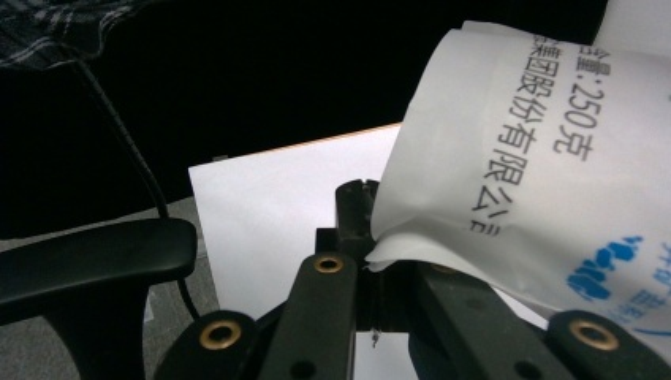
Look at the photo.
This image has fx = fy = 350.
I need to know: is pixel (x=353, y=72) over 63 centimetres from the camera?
Yes.
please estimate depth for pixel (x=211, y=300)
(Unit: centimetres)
101.2 centimetres.
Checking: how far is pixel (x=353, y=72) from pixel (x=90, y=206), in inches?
39.5 inches.
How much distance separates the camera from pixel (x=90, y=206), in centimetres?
116.6 centimetres.
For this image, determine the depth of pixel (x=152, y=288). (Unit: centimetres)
107.9 centimetres.
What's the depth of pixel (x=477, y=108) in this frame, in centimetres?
7.7 centimetres.
